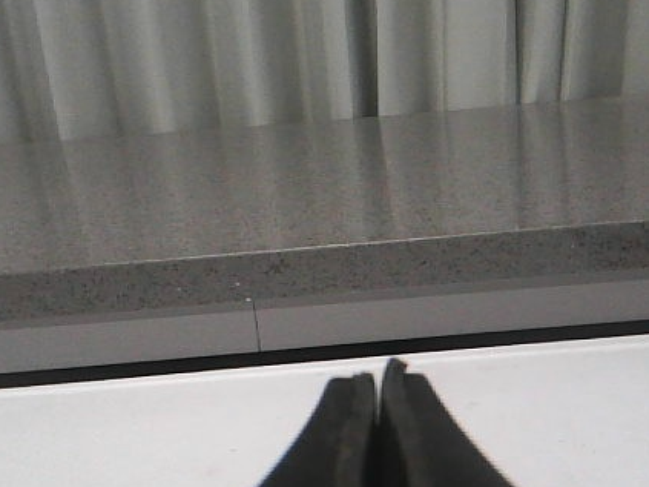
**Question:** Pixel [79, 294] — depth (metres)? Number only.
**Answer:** 0.588

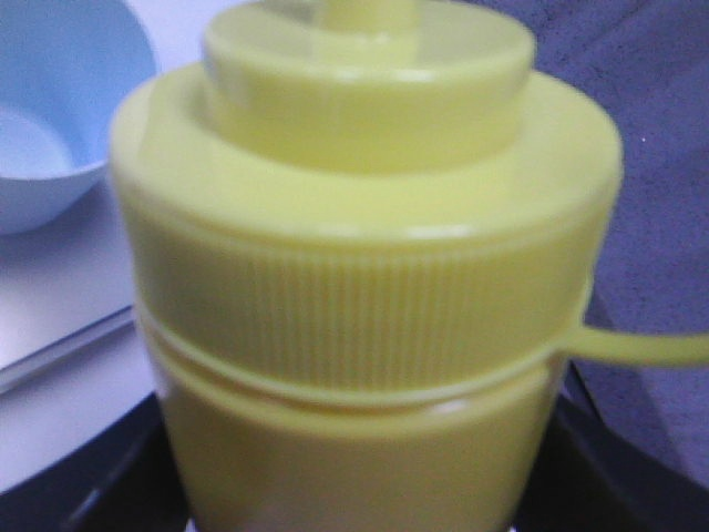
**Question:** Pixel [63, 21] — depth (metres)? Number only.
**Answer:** 0.173

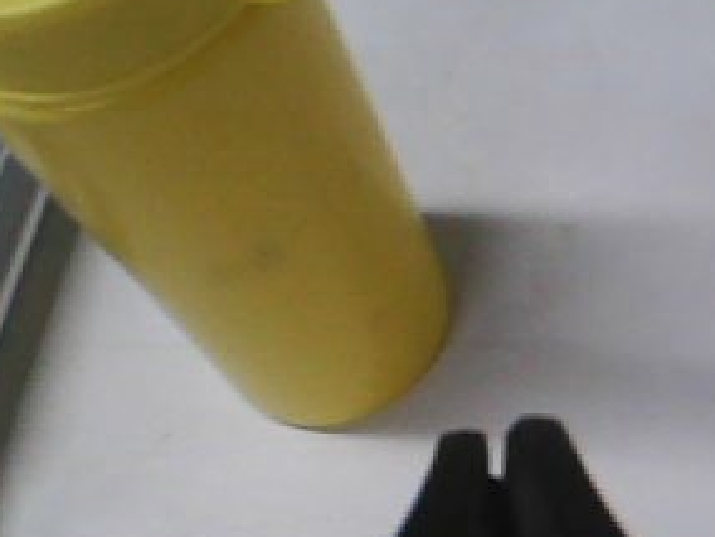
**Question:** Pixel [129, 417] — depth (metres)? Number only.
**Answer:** 0.329

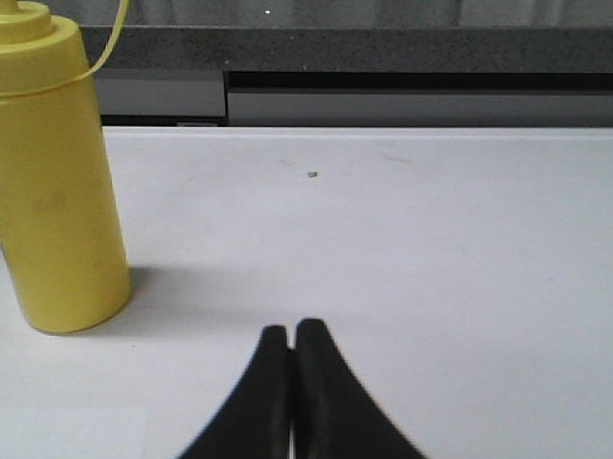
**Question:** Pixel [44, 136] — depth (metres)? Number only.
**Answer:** 0.283

